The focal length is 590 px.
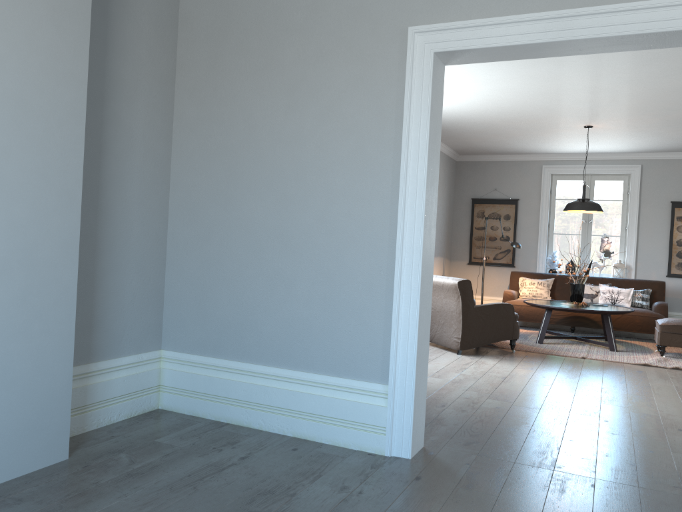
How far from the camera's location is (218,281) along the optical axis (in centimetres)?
353

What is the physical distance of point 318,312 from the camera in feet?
10.7

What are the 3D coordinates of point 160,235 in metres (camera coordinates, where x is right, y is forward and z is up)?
(-1.12, 3.64, 0.10)

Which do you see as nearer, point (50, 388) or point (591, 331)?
point (50, 388)

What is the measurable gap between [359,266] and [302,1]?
153cm

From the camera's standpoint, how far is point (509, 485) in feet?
8.96

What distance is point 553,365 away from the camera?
19.2 feet

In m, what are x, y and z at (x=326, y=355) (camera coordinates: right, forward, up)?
(-0.08, 3.23, -0.57)

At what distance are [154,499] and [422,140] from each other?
2.05m

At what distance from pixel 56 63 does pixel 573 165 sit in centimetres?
850

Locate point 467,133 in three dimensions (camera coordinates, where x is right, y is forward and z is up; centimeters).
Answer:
(176, 824, 166)

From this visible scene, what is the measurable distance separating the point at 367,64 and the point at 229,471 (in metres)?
2.16

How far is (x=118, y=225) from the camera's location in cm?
333

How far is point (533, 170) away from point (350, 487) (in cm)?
811

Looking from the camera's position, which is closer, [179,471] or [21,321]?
[21,321]

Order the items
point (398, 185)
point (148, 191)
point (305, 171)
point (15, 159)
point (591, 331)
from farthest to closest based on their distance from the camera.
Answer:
point (591, 331)
point (148, 191)
point (305, 171)
point (398, 185)
point (15, 159)

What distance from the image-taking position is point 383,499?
251 centimetres

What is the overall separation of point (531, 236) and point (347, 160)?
7223 millimetres

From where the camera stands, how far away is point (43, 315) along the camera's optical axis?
2.60m

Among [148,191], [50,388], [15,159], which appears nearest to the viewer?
[15,159]

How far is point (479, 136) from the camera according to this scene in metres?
8.42

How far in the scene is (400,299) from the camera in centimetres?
303

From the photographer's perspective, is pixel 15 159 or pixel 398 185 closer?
pixel 15 159
